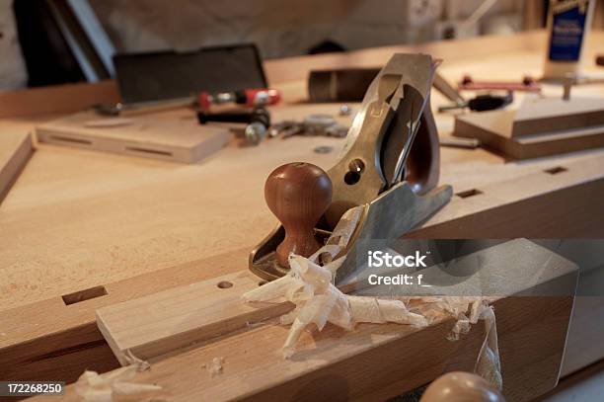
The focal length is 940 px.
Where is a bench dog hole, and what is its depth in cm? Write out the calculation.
Location: (84, 295)
Endpoints: (63, 300), (106, 289)
Apparent size = √((106 - 63)² + (300 - 289)²) = 44 px
Physical size ≈ 3.1 cm
Depth = focal length · physical size / apparent size = 940 · 3.1 / 44 = 66.2 cm
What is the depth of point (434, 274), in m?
0.669
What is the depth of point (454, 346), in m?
0.624
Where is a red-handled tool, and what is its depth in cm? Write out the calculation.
Location: (241, 98)
Endpoints: (198, 100), (280, 96)
Apparent size = √((280 - 198)² + (100 - 96)²) = 82 px
Physical size ≈ 10.0 cm
Depth = focal length · physical size / apparent size = 940 · 10.0 / 82 = 114.6 cm
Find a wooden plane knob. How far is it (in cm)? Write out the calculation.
Location: (298, 205)
Endpoints: (288, 267), (300, 162)
Apparent size = √((300 - 288)² + (267 - 162)²) = 106 px
Physical size ≈ 7.1 cm
Depth = focal length · physical size / apparent size = 940 · 7.1 / 106 = 63.0 cm
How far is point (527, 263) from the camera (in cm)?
67.5
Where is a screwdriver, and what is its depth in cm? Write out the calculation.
Location: (483, 103)
Endpoints: (438, 110), (513, 98)
Apparent size = √((513 - 438)² + (110 - 98)²) = 76 px
Physical size ≈ 8.7 cm
Depth = focal length · physical size / apparent size = 940 · 8.7 / 76 = 107.6 cm
